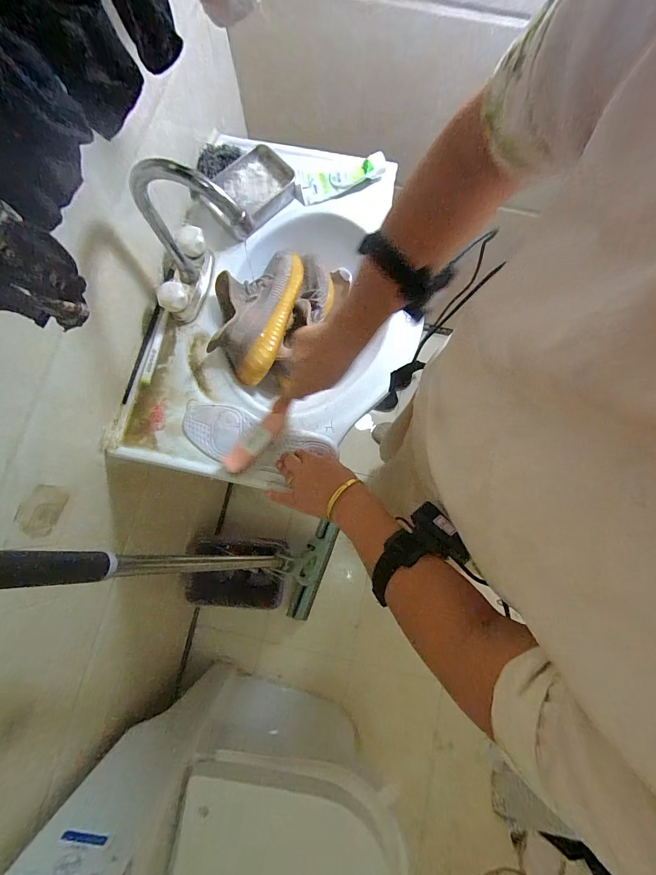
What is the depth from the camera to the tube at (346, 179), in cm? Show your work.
Opposite edges: (296, 191), (385, 168)
True size across the view ≈ 16.0 cm
Size in the image = √((385 - 296)² + (191 - 168)²) = 92 px
Focal length ≈ 350 px
Depth = focal length × true size / size in the image = 350 × 16.0 / 92 = 60.9 cm
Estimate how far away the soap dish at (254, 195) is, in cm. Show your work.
Opposite edges: (218, 221), (289, 165)
True size across the view ≈ 15.6 cm
Size in the image = √((289 - 218)² + (221 - 165)²) = 90 px
Depth = focal length × true size / size in the image = 350 × 15.6 / 90 = 60.7 cm
